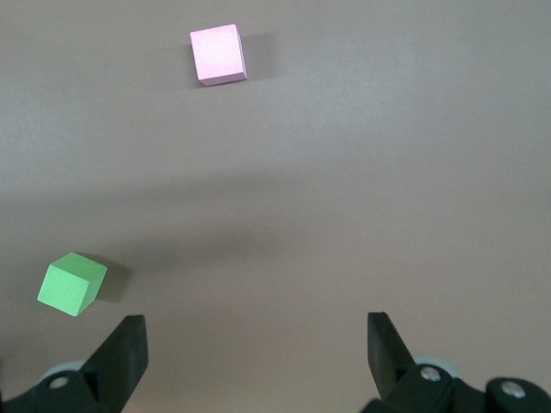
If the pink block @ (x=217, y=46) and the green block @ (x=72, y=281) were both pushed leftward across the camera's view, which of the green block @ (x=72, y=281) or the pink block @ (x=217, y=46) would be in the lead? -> The green block
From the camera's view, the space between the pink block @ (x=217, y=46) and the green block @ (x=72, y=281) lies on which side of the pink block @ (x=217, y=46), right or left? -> Left
